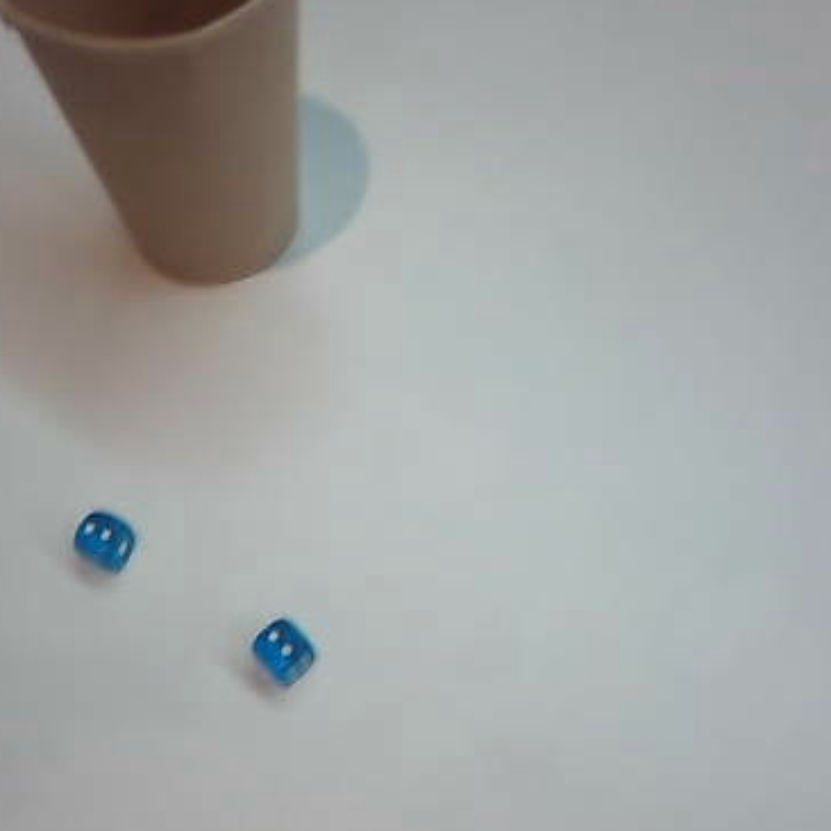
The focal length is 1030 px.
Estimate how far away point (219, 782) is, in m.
0.242
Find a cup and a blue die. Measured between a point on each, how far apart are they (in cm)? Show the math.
Cup: at (189, 46), depth ≈ 22.6 cm
Blue die: at (284, 652), depth ≈ 24.4 cm
Gap in the image plane ≈ 13.7 cm
Depth gap = 24.4 - 22.6 = 1.8 cm
Straight-line distance = √(gap in the image plane² + depth gap²) = √(13.7² + 1.8²) = 13.8 cm
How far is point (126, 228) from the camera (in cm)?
32.6
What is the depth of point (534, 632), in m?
0.251
